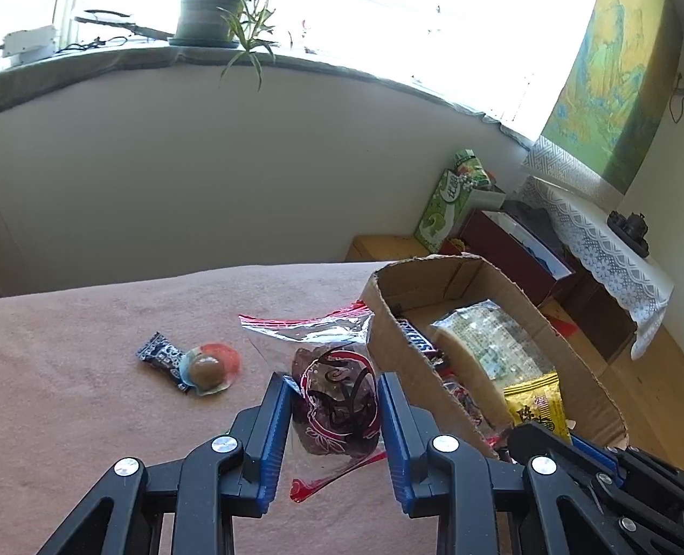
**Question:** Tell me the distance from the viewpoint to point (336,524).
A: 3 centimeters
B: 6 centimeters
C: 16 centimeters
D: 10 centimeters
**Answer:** C: 16 centimeters

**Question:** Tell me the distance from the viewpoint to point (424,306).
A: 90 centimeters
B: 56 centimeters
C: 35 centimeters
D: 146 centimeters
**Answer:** C: 35 centimeters

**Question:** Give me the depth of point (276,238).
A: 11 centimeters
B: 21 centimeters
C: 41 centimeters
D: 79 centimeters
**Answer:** D: 79 centimeters

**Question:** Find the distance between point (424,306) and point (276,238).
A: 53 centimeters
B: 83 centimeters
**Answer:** A: 53 centimeters

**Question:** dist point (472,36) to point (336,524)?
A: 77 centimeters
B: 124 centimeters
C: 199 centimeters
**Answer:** C: 199 centimeters

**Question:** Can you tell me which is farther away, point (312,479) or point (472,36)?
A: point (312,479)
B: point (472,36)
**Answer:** B: point (472,36)

